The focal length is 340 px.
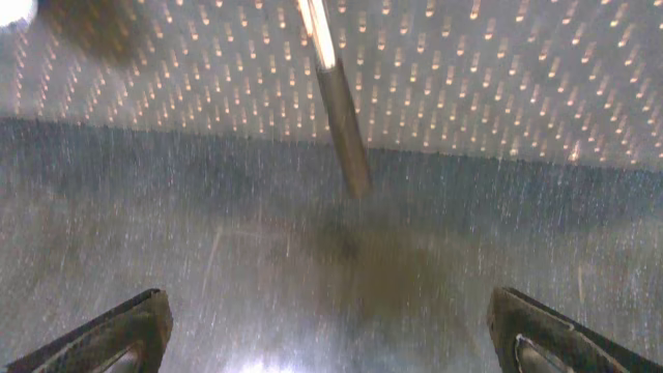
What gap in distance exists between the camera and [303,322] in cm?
26.9

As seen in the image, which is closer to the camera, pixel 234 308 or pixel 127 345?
pixel 127 345

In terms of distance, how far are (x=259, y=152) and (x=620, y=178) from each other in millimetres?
331

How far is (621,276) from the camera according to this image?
0.270m

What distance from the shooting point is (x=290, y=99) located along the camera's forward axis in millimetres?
284

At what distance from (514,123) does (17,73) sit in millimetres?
430

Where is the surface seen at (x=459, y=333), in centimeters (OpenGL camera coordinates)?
(10.0, -11.1, -26.1)

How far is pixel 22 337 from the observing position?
10.83 inches

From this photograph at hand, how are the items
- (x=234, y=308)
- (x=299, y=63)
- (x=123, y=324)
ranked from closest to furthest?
(x=123, y=324) → (x=299, y=63) → (x=234, y=308)

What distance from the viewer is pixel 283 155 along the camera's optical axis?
330mm

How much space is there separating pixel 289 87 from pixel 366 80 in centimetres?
6.2

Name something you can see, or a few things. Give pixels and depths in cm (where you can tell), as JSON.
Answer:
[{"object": "screwdriver shaft", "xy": [343, 123]}, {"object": "pegboard", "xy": [518, 84], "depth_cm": 23.7}]

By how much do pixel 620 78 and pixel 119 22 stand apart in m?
0.342

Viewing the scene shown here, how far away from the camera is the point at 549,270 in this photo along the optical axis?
0.900ft

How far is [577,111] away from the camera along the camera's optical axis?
251 mm

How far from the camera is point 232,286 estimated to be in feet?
0.928

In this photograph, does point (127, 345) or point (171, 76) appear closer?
point (127, 345)

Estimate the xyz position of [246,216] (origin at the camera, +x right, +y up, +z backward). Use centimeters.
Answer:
(-7.6, -2.4, -30.7)
